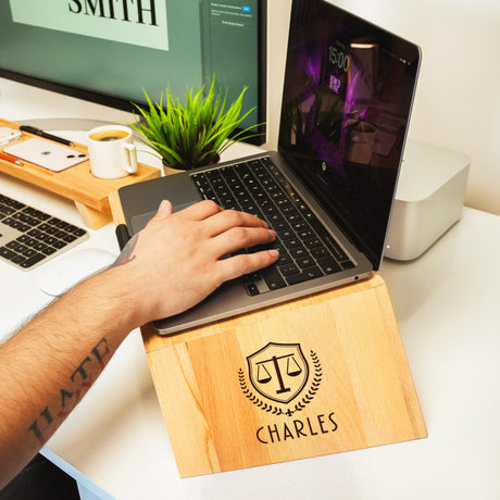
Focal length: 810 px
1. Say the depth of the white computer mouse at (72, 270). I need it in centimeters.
101 cm.
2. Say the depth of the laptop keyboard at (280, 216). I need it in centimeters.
95 cm.
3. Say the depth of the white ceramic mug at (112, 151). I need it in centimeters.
114 cm.
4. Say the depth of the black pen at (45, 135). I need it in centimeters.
129 cm.
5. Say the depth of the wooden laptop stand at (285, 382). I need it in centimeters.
81 cm.
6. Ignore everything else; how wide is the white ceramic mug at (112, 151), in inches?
3 in.
